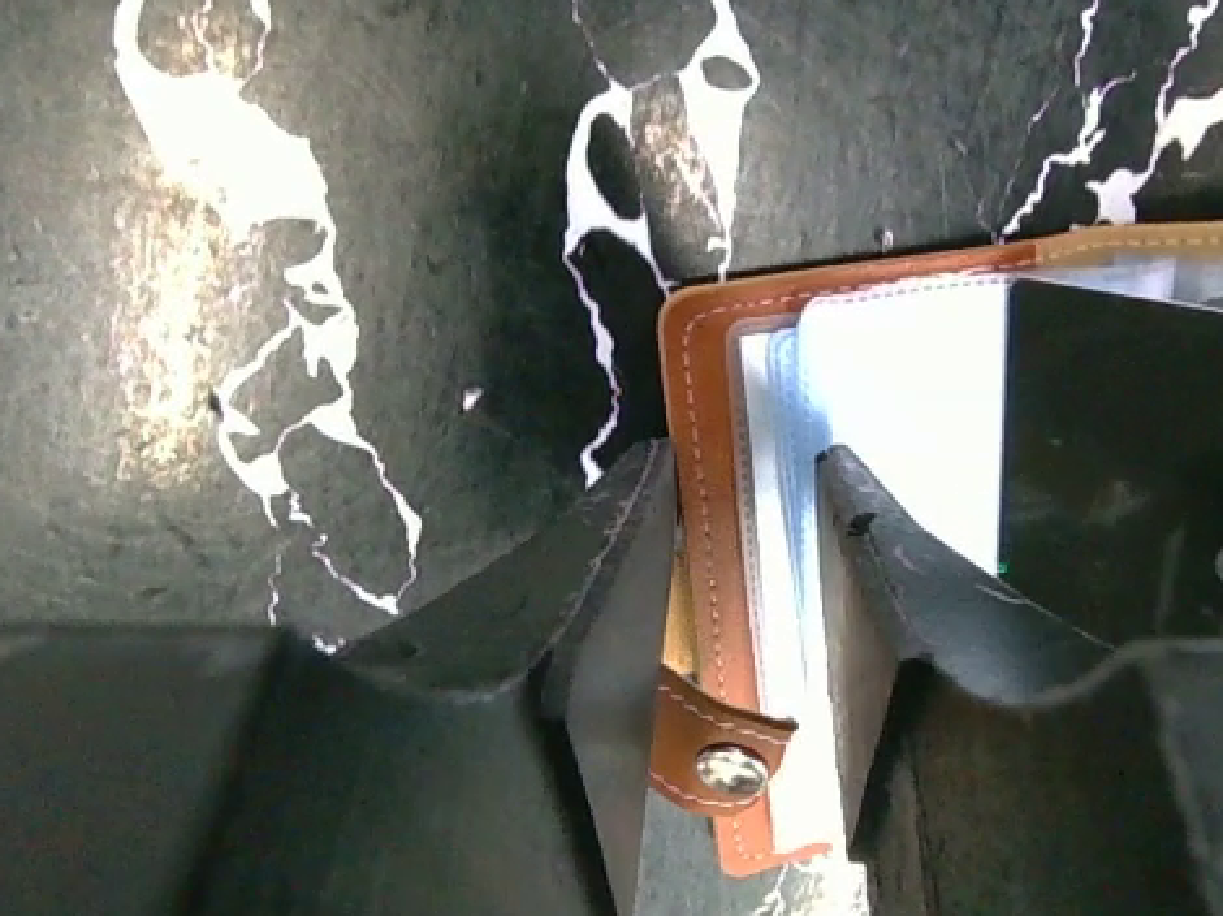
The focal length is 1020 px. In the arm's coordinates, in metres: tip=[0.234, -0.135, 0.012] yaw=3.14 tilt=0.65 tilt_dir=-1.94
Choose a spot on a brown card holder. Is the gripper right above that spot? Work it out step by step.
Brown card holder: at (711, 706)
Going straight down, the gripper lands at: (735, 462)
Error right in the image ≈ -0.010 m
Error up in the image ≈ -0.021 m
Image right, in the arm's axes = (cos(yaw), sin(yaw)) = (cos(3.14), sin(3.14)) = (-1.000, 0.002)
Image up, in the arm's axes = (-sin(yaw), cos(yaw)) = (-0.002, -1.000)
Move = error right × image right + error up × image up = -0.010 × (-1.000, 0.002) + (-0.021) × (-0.002, -1.000) = (0.010, 0.021) m
New position = tip + move = (0.234, -0.135) + (0.010, 0.021) = (0.244, -0.114) m
Distance to move = √(0.010² + 0.021²) = 0.023 m
Lined up (within 0.02 m)? 0.023 ≥ 0.02, so no
